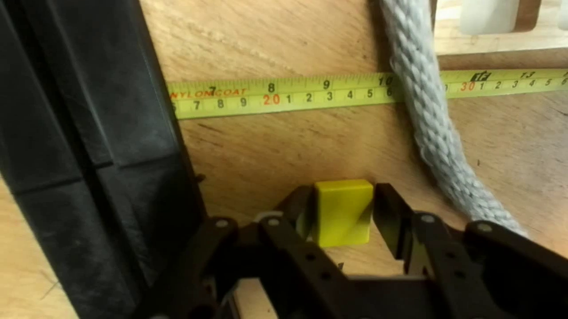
Can you tell how far the tabletop seen at (284, 146) is from the camera? In cm, please. Digits only.
Answer: 15.1
Which has the larger distance to the camera, point (44, 95) or the yellow block seen at (344, 219)?
Answer: yellow block seen at (344, 219)
I need to know: is point (462, 223) nearer the camera than point (543, 36) is?
Answer: no
what is distance of point (141, 181) to the camera
In cm, please. Digits only.
Answer: 12.8
Let me know the depth of point (312, 60). In cm, please. Digits only.
Answer: 14.1
What is the depth value of point (351, 152)? In cm, please. Digits only.
Answer: 15.9
What is the true 3D distance from the tabletop seen at (284, 146) to the yellow block seen at (344, 219)? In cm, please. Digits only.
Answer: 4.6
Tell me the distance from the viewpoint to point (543, 96). In cm, please. Digits only.
Answer: 17.2
